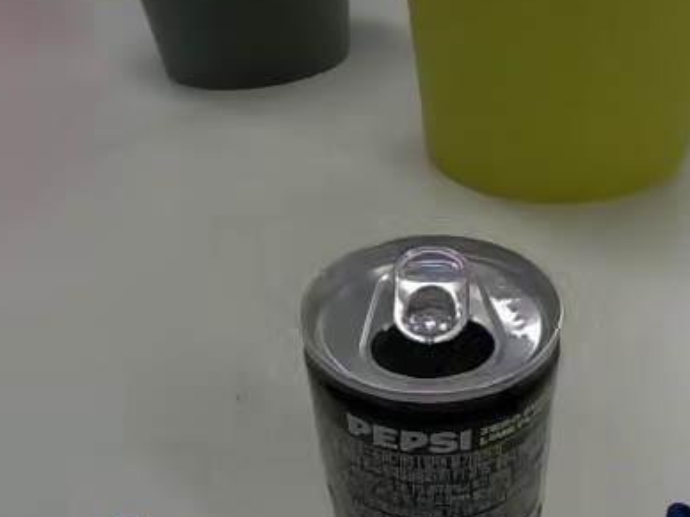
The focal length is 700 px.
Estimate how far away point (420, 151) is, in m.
0.433
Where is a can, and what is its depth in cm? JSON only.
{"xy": [433, 397], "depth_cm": 12.1}
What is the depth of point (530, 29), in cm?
31.5
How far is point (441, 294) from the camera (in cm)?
14.1
